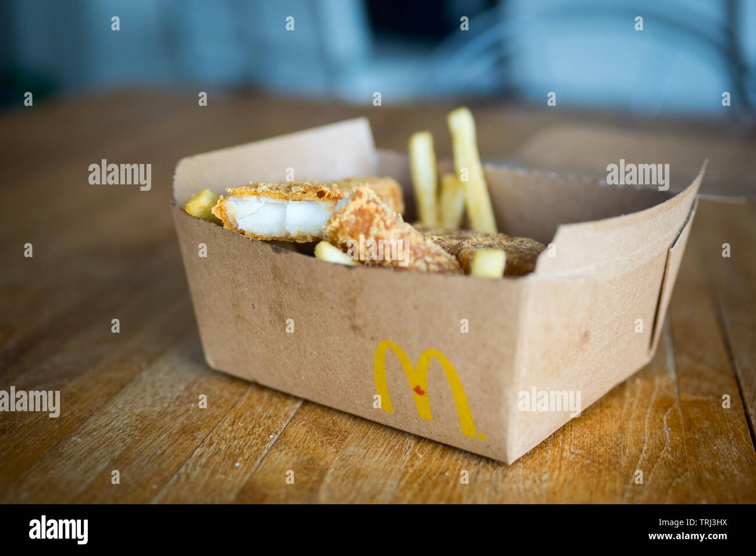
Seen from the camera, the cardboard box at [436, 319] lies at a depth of 33.1 centimetres.
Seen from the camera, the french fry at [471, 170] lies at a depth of 44.2 centimetres.
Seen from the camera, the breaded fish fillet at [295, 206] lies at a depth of 36.8 centimetres.
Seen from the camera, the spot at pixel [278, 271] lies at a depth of 35.7 centimetres.
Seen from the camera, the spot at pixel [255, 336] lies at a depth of 38.3 centimetres.
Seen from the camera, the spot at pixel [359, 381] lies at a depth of 36.2 centimetres.
